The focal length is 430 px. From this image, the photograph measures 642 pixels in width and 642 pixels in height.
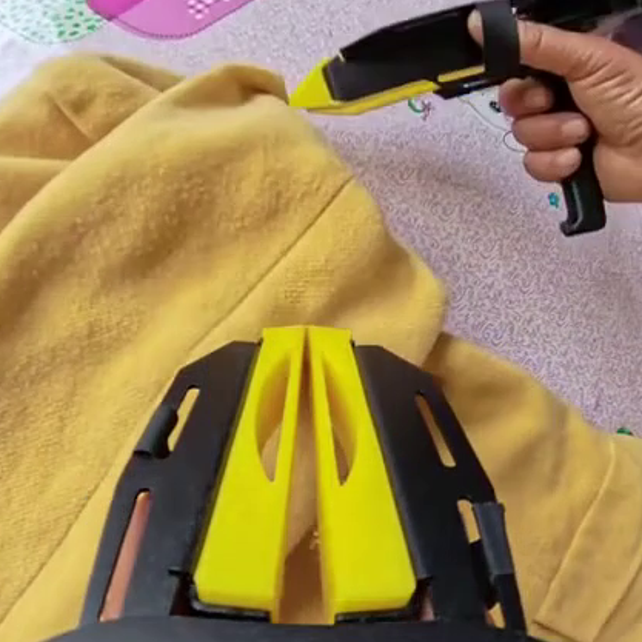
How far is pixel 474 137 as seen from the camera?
32.4 centimetres

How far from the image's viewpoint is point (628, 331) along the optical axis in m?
0.316

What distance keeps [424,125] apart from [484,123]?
2.52 inches

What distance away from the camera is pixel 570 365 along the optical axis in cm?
28.7

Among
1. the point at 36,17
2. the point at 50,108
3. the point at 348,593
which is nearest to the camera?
the point at 348,593

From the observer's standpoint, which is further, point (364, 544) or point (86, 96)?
point (86, 96)

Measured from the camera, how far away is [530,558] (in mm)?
201

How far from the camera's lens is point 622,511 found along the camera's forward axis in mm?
234

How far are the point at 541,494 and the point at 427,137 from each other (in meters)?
0.259

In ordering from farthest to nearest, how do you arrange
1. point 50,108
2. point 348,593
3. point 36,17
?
point 36,17 → point 50,108 → point 348,593

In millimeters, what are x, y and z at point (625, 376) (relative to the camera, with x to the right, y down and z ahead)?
(252, 43, 302)

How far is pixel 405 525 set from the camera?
0.072 m

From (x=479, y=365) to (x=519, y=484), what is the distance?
0.231 feet

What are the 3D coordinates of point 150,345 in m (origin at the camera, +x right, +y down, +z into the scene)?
(-0.068, 0.010, 0.164)

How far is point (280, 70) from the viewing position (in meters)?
0.292

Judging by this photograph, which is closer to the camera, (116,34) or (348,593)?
(348,593)

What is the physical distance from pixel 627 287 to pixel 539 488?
22.5 cm

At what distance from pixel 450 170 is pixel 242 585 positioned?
0.310m

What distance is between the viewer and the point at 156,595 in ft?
0.186

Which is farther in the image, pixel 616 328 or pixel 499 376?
pixel 616 328

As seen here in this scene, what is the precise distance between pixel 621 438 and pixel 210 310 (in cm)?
29.2

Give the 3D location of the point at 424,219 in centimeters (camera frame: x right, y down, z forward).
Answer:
(7.1, -7.0, 28.7)

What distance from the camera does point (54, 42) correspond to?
10.03 inches
